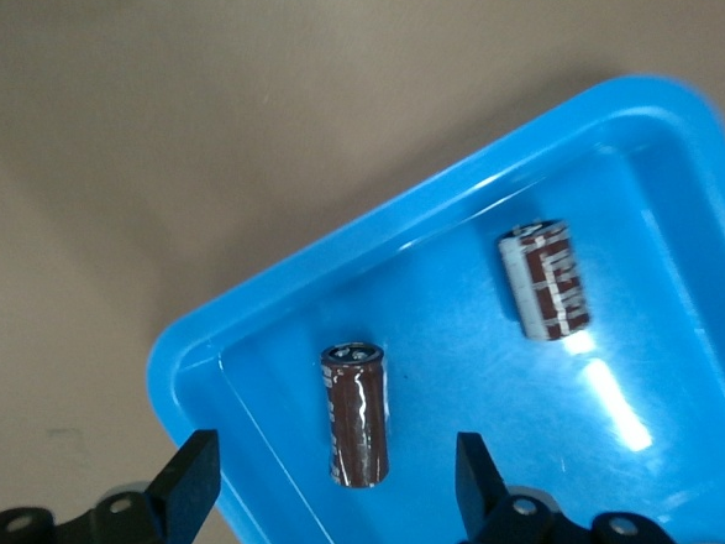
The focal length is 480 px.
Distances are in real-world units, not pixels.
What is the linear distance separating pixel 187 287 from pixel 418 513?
168 mm

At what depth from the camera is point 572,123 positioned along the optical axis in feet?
0.595

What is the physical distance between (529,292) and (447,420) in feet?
0.270

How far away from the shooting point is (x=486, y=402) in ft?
0.773

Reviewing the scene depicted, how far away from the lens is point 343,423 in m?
0.213

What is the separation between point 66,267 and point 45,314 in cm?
2.9

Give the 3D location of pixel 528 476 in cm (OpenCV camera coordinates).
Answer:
(8.5, 10.5, 24.1)

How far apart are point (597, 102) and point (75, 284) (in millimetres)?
254

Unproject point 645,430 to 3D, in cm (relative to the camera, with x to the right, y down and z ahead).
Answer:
(13.9, 7.8, 23.1)

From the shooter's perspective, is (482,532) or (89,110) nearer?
(482,532)

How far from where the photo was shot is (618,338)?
224 mm

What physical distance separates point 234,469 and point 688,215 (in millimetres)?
233

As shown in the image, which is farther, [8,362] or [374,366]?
[8,362]

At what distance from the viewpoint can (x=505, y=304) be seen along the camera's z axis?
0.226 metres

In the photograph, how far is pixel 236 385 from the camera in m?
0.243

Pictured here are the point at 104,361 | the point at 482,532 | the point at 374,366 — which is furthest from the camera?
the point at 104,361

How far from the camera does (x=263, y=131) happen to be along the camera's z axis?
223mm

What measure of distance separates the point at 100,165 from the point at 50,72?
0.047 meters

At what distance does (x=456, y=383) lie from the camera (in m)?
0.235

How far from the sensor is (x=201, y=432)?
0.150m

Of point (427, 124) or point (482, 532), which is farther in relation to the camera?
point (427, 124)

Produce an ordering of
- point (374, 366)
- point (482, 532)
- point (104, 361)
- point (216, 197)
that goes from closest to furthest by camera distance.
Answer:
point (482, 532), point (374, 366), point (216, 197), point (104, 361)

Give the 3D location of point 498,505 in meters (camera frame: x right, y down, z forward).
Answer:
(0.032, 0.055, 0.110)
